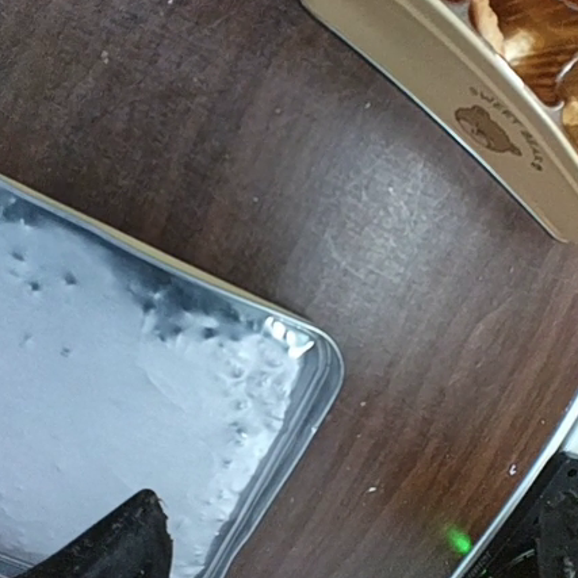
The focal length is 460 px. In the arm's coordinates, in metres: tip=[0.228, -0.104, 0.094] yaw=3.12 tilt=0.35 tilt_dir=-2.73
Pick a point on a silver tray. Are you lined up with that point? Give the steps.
Silver tray: pixel (84, 370)
Where the gripper would land: (285, 366)
Error right in the picture ~ -0.078 m
Error up in the picture ~ 0.007 m
Picture right, in the arm's axes = (cos(yaw), sin(yaw)) = (cos(3.12), sin(3.12)) = (-1.000, 0.022)
Picture up, in the arm's axes = (-sin(yaw), cos(yaw)) = (-0.022, -1.000)
Move = error right * picture right + error up * picture up = -0.078 * (-1.000, 0.022) + 0.007 * (-0.022, -1.000) = (0.078, -0.009) m
Goal = tip + move = (0.228, -0.104) + (0.078, -0.009) = (0.306, -0.113) m
Distance to move = sqrt(0.078**2 + (-0.009)**2) = 0.079 m
Lined up (within 0.02 m)? 0.079 >= 0.02, so no
